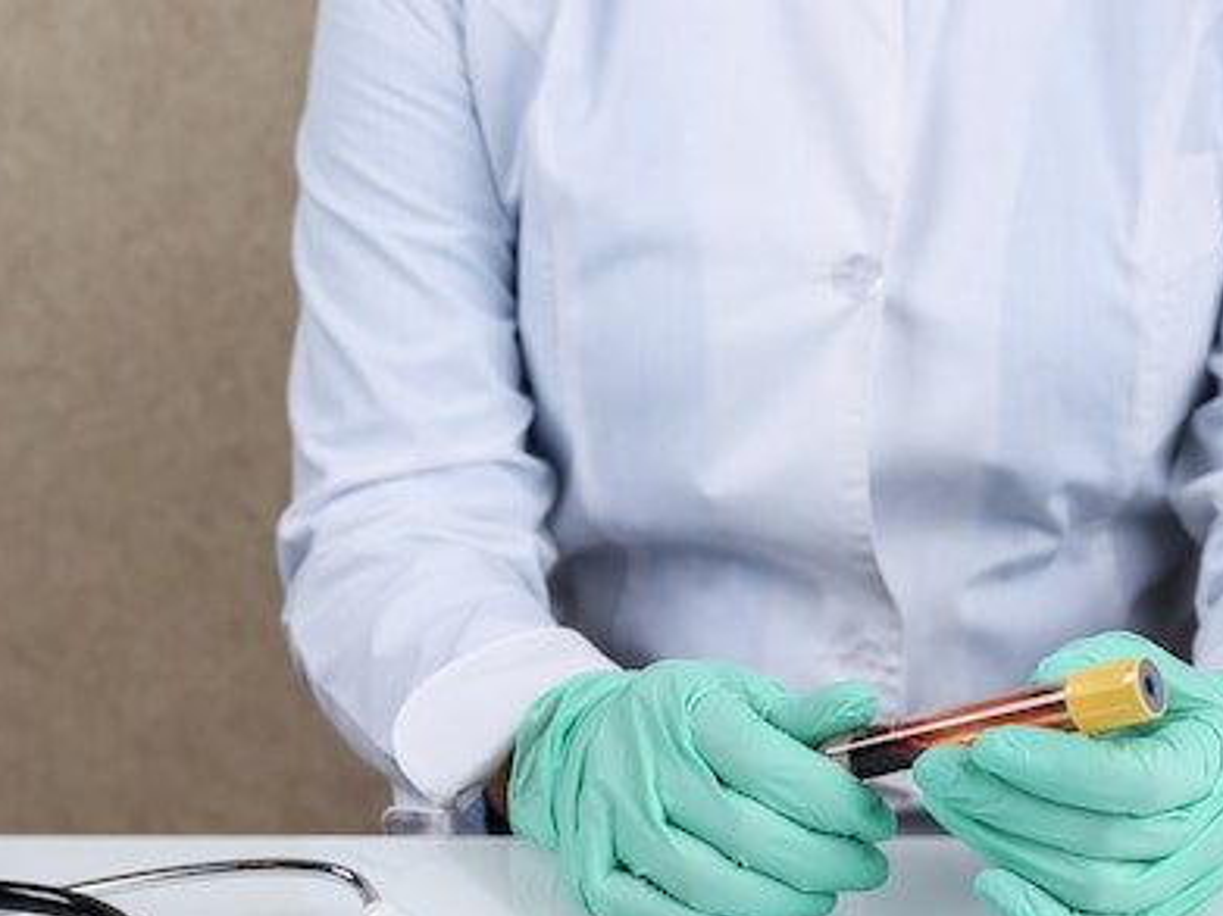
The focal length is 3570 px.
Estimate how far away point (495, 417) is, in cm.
147.5
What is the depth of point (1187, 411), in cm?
152.2
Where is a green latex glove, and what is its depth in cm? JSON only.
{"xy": [1127, 801], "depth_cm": 109.8}
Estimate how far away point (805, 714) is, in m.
1.138
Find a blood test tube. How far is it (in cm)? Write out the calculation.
Position in the image: (1011, 708)
Edges: (827, 754), (1162, 683)
Apparent span = √((1162 - 827)² + (754 - 683)²) = 342 px
Physical span ≈ 10.3 cm
Distance from the camera = focal length × physical span / apparent span = 3570 × 10.3 / 342 = 107.5 cm
